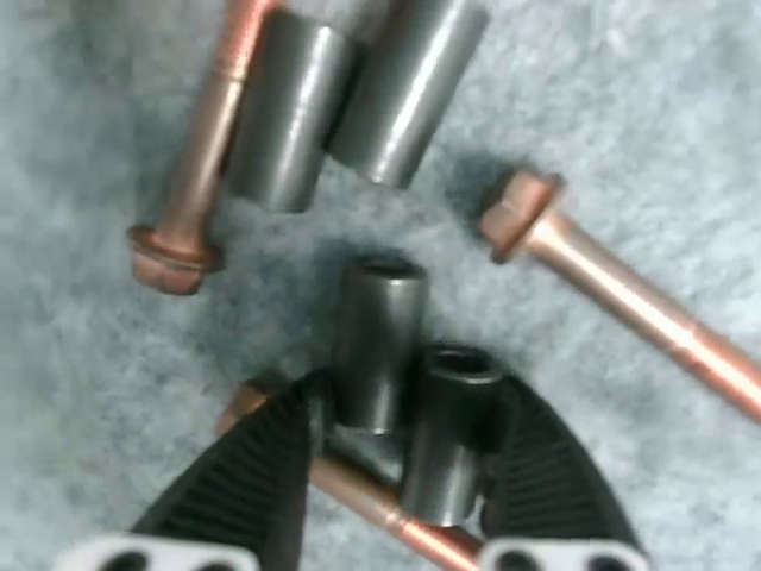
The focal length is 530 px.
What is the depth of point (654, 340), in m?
0.103
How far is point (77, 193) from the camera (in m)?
0.117
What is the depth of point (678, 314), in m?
0.100
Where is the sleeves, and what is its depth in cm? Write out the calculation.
Pixel: (287, 118)
Opposite edges: (241, 96), (329, 128)
Span in pixels = √((329 − 241)² + (128 − 96)²) = 94 px
Physical span ≈ 1.8 cm
Depth = focal length × physical span ÷ span in pixels = 530 × 1.8 ÷ 94 = 10.1 cm
